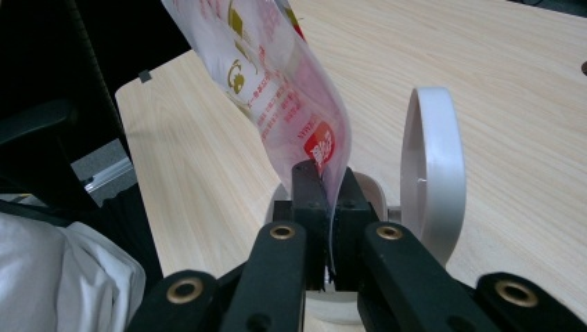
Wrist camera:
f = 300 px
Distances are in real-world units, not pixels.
As the crow flies, the spot at pixel (259,194) to the spot at pixel (121,246) is 24.7 centimetres.
Seen from the camera, the pouch seen at (277,83) lies at a depth of 13.1 centimetres.
The z-distance from the camera to the spot at pixel (152,154) is 43.3 centimetres.
The spot at pixel (143,231) has a depth from the camera of 44.4 centimetres.
The z-distance from the camera to the spot at pixel (259,194) is 33.8 centimetres.
